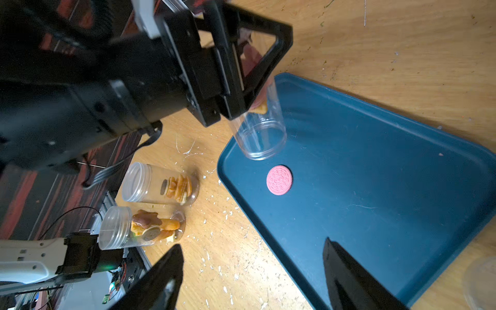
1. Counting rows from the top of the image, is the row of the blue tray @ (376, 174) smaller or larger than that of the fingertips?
Smaller
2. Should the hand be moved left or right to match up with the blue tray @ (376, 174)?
Right
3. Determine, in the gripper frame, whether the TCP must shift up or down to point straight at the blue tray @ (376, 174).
Down
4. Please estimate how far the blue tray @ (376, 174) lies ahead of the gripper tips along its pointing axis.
Approx. 0.109 m
